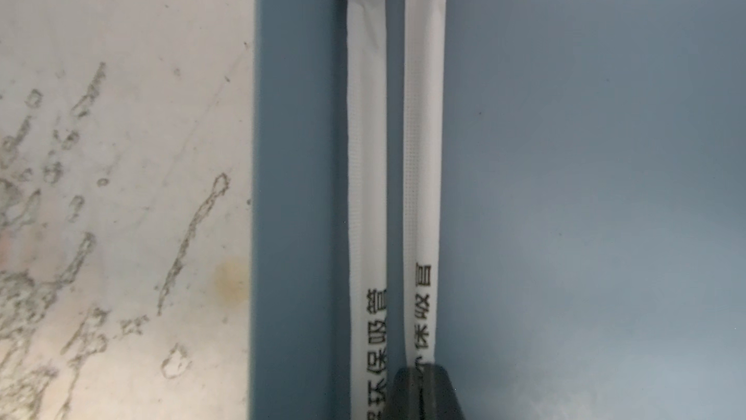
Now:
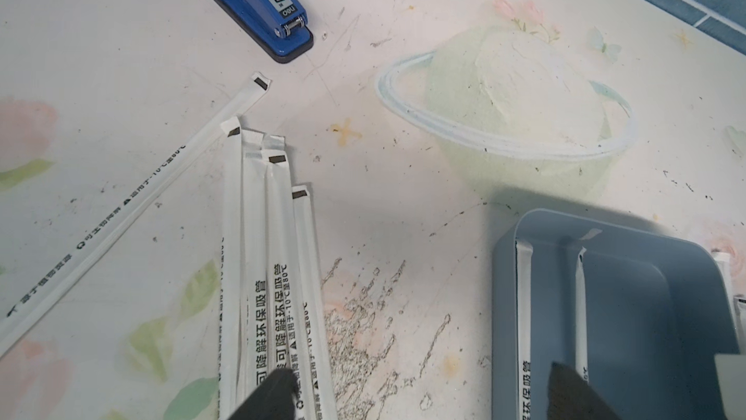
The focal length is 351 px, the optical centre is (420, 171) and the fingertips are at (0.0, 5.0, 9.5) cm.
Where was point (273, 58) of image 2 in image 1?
out of view
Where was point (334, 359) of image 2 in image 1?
out of view
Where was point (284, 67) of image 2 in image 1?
out of view
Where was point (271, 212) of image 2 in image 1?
out of view
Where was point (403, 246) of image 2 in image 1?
[98, 30]
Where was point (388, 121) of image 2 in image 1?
out of view
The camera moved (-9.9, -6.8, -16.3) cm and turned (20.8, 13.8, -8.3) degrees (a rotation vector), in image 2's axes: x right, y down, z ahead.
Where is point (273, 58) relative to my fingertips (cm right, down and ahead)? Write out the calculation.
In image 1: out of view, so can't triangulate
Estimated depth ~ 26.9 cm
Right of the camera ~ -11.3 cm
Down from the camera ~ -8.1 cm
Offset = (right, down, depth) - fingertips = (-11.3, -8.1, 26.9) - (0.0, 5.0, 9.5) = (-11.3, -13.1, 17.4) cm
If I closed now, would that point be between the fingertips? no
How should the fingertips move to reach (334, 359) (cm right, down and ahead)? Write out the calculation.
In image 1: out of view, so can't triangulate
Estimated depth ~ 21.3 cm
Right of the camera ~ -5.2 cm
Down from the camera ~ 10.6 cm
Offset = (right, down, depth) - fingertips = (-5.2, 10.6, 21.3) - (0.0, 5.0, 9.5) = (-5.2, 5.6, 11.8) cm
If I closed now, would that point be between the fingertips? no
